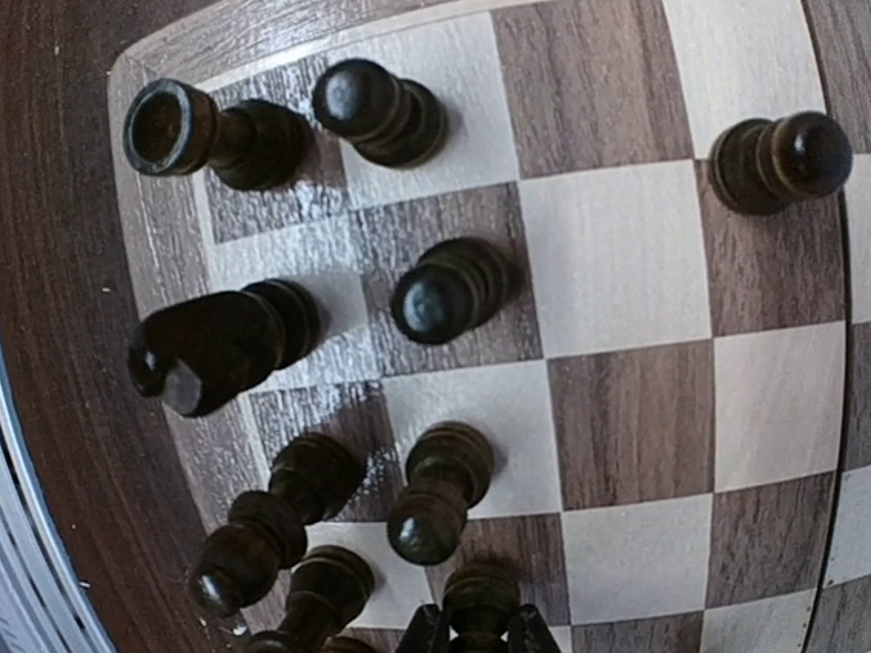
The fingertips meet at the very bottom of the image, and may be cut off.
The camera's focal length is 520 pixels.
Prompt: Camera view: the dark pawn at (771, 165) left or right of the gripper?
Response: right

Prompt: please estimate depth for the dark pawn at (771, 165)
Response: 5.6 cm

